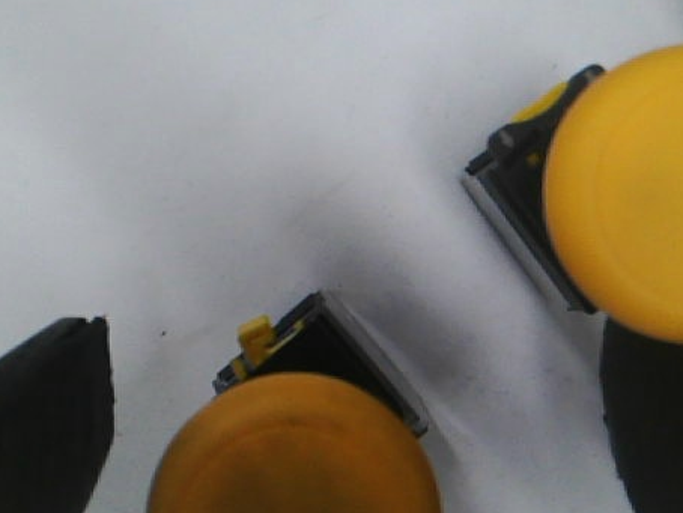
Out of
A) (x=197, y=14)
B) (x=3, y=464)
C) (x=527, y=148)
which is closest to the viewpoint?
(x=3, y=464)

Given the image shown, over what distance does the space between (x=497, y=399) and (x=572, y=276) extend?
0.268 ft

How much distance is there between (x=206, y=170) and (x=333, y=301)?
4.2 centimetres

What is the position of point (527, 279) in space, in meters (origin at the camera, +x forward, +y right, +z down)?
(0.169, 0.042, 0.005)

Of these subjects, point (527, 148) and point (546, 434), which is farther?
point (546, 434)

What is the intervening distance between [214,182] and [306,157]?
22 millimetres

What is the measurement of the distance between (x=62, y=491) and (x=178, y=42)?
106 mm

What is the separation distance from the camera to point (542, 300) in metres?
0.169

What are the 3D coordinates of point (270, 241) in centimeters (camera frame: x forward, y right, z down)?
(17.0, -1.6, -0.3)

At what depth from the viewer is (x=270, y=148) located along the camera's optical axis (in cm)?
16.8

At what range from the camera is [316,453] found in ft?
0.313

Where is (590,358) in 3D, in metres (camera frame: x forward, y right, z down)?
(0.170, 0.057, 0.023)

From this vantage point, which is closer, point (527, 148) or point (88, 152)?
point (527, 148)

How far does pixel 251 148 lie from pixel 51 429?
91 mm

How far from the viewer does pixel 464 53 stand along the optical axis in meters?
0.165

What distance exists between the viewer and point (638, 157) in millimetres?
91

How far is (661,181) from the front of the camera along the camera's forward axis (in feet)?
0.300

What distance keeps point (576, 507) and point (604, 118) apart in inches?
4.39

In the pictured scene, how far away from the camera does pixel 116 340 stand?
0.172m

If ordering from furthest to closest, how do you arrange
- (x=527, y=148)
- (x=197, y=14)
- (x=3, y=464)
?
1. (x=197, y=14)
2. (x=527, y=148)
3. (x=3, y=464)

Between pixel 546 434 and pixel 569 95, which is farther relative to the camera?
pixel 546 434

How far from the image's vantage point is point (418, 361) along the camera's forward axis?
17.1cm

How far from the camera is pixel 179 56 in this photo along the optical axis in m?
0.167
